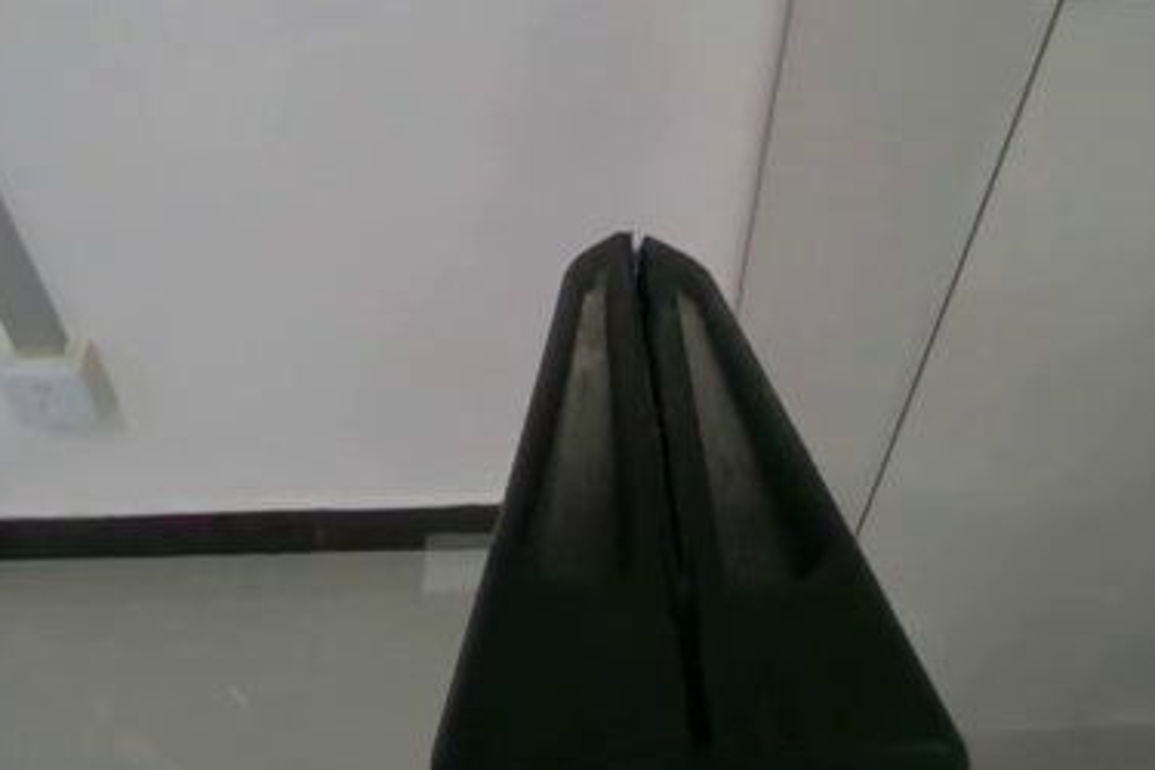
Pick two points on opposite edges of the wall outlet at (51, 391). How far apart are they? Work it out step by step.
Real size ~ 6.7 cm
Endpoints: (12, 399), (105, 381)
Size in pixels = sqrt((105 - 12)**2 + (399 - 381)**2) = 95 px
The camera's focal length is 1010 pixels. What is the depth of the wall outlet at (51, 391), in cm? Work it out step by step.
Depth = focal length * real size / size in pixels = 1010 * 6.7 / 95 = 71.2 cm
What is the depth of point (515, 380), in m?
0.76
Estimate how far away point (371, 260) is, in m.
0.69
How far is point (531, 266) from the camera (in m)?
0.69
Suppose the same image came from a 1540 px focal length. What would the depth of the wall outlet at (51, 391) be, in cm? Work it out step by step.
Depth = focal length * real size / size in pixels = 1540 * 6.7 / 95 = 108.6 cm
